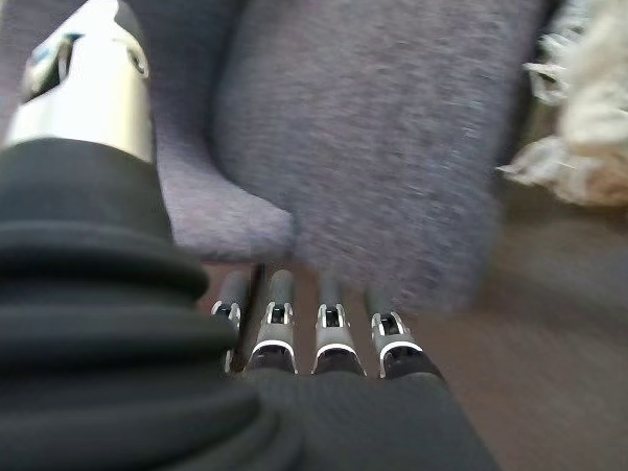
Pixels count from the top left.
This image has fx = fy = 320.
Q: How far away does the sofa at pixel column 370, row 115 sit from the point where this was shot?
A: 38.8 cm
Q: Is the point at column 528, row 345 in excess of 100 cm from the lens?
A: no
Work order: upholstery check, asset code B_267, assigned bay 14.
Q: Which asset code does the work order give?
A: The asset code is B_267.
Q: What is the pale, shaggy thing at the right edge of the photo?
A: A fluffy, stringy cream bundle
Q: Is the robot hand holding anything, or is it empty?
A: Empty
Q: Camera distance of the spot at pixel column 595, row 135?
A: 28.1 cm
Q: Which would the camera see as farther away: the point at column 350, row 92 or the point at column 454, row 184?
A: the point at column 350, row 92
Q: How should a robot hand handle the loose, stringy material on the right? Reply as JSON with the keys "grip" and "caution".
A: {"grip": "gentle, gathering the strands together", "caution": "avoid snagging loose strands in the finger joints"}
